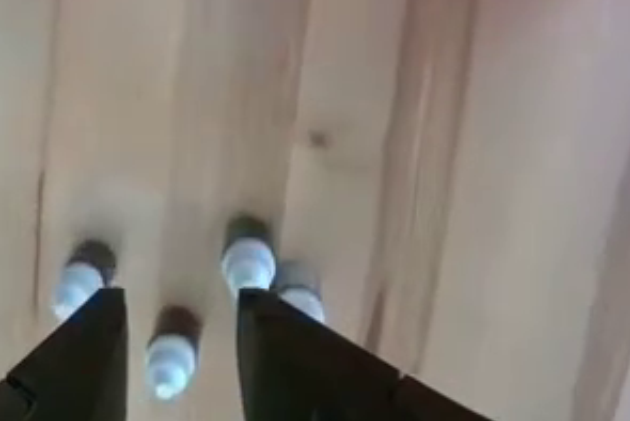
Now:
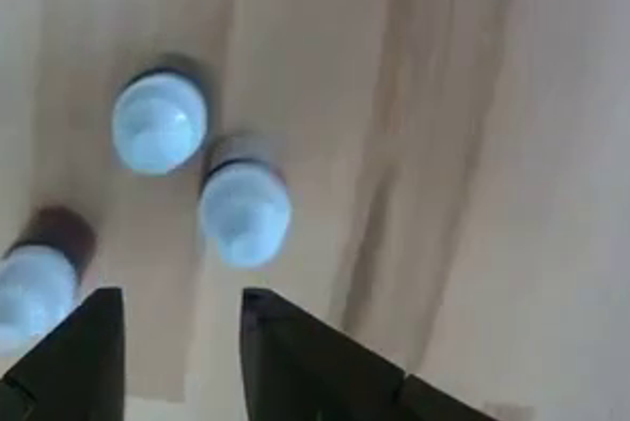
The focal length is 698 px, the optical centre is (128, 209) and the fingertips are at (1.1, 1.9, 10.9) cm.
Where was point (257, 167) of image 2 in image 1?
[303, 290]
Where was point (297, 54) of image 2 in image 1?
[325, 218]
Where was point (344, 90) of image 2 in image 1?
[355, 239]
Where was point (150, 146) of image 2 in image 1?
[240, 278]
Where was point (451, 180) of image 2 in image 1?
[422, 294]
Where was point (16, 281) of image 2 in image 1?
[163, 358]
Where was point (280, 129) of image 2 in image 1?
[316, 262]
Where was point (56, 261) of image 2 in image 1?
[185, 344]
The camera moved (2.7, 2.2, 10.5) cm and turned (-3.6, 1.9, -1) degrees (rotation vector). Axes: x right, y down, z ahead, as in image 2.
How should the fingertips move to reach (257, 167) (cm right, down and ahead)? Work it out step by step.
Same point in image 1: (303, 290)
Lens distortion: small
Corrected for the turn = (303, 290) rotated by (3.6, -1.9, 1) degrees = (277, 248)
Disparity in y = 248 - 167 = 81 px
Pixels from centre = 248 - 209 = 39 px
Depth = (focal length * move down - pixels from centre * move ahead) / disparity = (698 * 2.2 - 39 * 10.5) / 81 = (1535.6 - 409.5) / 81 = 1126.1 / 81 = 13.9 cm
Right of the camera = (x - centre x) * depth / focal length = (257 - 128) * 13.9 / 698 = 2.6 cm
Down from the camera = (y - centre y) * depth / focal length = (167 - 209) * 13.9 / 698 = -0.8 cm
Offset = (right, down, depth) - fingertips = (2.6, -0.8, 13.9) - (1.1, 1.9, 10.9) = (1.5, -2.7, 3.0) cm
Would closing now pinch that exact spot? no
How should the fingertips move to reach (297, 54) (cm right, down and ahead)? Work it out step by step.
Same point in image 1: (325, 218)
Lens distortion: small
Corrected for the turn = (325, 218) rotated by (3.6, -1.9, 1) degrees = (301, 177)
Disparity in y = 177 - 54 = 123 px
Pixels from centre = 177 - 209 = -32 px
Depth = (focal length * move down - pixels from centre * move ahead) / disparity = (698 * 2.2 - (-32) * 10.5) / 123 = (1535.6 - (-336)) / 123 = 1871.6 / 123 = 15.2 cm
Right of the camera = (x - centre x) * depth / focal length = (297 - 128) * 15.2 / 698 = 3.7 cm
Down from the camera = (y - centre y) * depth / focal length = (54 - 209) * 15.2 / 698 = -3.4 cm
Offset = (right, down, depth) - fingertips = (3.7, -3.4, 15.2) - (1.1, 1.9, 10.9) = (2.6, -5.3, 4.3) cm
Would closing now pinch that exact spot? no
